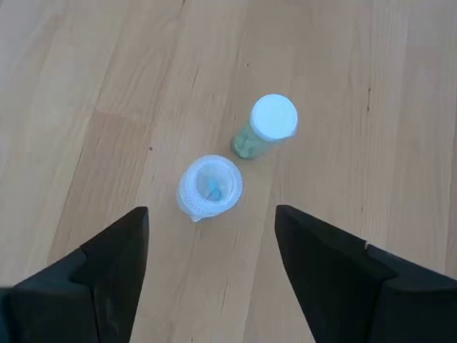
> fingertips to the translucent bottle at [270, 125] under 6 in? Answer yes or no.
Yes
